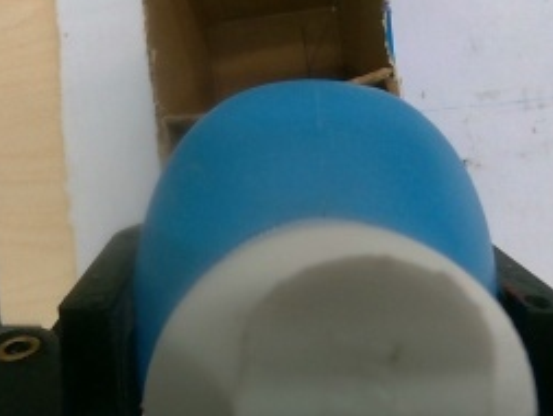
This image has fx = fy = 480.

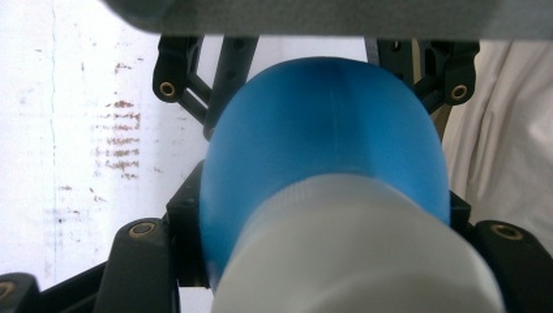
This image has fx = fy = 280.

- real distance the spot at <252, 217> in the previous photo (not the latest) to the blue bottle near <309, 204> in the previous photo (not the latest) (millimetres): 8
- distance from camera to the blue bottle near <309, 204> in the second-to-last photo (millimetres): 68
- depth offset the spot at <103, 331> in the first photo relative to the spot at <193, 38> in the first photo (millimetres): -223
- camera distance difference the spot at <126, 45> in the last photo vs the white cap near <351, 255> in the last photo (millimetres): 206
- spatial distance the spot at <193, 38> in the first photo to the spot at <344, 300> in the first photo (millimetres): 270
